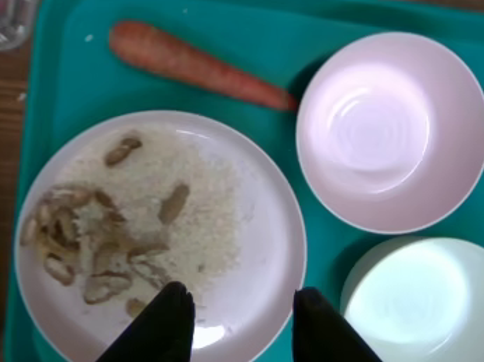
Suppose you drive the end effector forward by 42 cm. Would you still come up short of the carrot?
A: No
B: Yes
A: No
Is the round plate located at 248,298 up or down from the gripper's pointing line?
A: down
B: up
A: down
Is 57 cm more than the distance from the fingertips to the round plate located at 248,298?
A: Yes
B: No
A: Yes
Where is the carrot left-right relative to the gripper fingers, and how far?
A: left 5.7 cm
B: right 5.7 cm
A: left 5.7 cm
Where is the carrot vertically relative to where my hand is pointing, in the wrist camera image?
up 0.2 cm
